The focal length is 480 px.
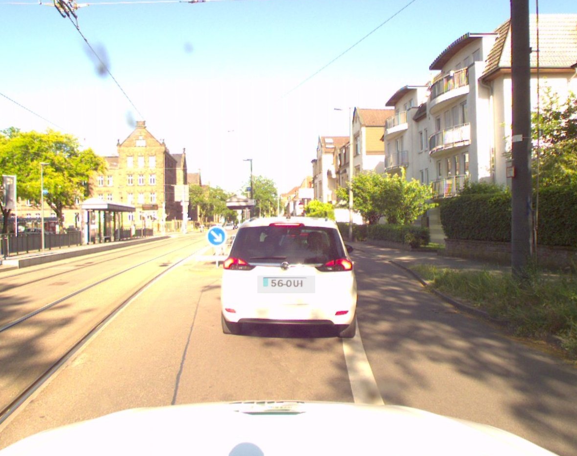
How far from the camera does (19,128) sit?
5647 cm

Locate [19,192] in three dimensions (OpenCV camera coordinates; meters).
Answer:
(-28.28, -3.64, 48.14)

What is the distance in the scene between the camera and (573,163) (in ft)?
57.4

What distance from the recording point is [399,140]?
37.5 metres

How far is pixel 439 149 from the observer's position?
28.2 metres

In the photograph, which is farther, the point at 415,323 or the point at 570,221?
the point at 570,221

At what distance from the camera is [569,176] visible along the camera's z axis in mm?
17319

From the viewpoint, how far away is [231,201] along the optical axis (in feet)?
103

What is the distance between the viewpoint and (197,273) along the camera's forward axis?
14591 mm

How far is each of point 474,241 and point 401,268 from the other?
122 inches

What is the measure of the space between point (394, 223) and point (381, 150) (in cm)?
2189

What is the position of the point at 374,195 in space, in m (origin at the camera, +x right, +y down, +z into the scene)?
(5.35, -2.01, 30.34)

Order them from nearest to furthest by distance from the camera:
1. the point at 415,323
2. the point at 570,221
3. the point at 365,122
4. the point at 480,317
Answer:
the point at 415,323 → the point at 480,317 → the point at 570,221 → the point at 365,122

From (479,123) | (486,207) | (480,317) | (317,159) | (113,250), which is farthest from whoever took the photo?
(317,159)

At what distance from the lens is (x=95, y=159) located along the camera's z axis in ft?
184

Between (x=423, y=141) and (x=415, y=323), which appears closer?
(x=415, y=323)

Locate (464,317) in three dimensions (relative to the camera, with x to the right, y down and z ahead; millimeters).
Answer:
(2869, 1438, 8007)

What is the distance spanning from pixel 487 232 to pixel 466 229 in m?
1.31

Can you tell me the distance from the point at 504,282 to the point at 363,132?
4354cm

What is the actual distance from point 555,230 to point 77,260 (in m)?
18.6

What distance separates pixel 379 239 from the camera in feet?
94.5

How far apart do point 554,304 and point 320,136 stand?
64.6 m
